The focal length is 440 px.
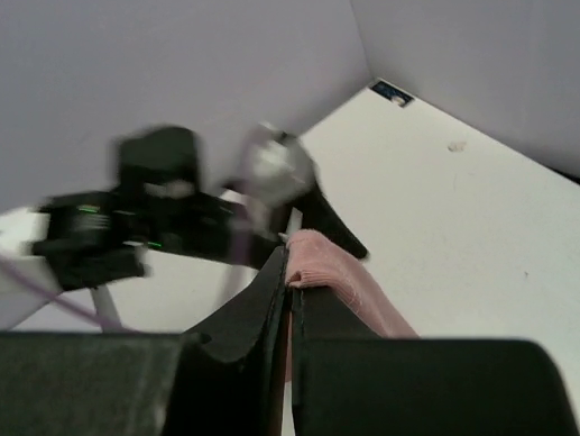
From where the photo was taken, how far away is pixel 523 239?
61.8 cm

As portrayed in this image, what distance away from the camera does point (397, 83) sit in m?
0.900

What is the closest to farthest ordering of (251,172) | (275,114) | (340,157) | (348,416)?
(348,416), (251,172), (340,157), (275,114)

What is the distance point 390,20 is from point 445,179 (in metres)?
0.311

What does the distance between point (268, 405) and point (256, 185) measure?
0.282 metres

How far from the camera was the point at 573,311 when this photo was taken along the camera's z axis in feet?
1.769

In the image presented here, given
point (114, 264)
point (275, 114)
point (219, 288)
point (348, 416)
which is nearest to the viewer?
point (348, 416)

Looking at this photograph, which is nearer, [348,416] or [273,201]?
[348,416]

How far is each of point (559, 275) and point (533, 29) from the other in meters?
0.332

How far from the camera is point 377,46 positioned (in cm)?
87.4

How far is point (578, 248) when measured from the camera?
0.582 m

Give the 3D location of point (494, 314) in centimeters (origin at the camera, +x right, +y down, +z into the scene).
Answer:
(27.2, 12.8, 57.2)

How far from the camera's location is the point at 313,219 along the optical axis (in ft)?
1.461

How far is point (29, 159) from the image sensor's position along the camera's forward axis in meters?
0.713

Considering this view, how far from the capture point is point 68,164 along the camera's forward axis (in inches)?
29.49

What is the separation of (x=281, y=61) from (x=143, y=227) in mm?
558

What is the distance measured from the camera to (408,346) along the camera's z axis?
1.32 inches

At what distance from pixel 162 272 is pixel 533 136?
2.250 ft

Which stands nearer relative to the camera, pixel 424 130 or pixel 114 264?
pixel 114 264

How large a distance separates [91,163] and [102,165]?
19 millimetres

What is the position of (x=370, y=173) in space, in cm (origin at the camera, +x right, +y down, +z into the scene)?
(14.7, -8.1, 79.1)

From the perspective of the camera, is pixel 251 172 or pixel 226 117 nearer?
pixel 251 172

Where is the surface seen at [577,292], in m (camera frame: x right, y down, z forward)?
(0.374, 0.097, 0.550)
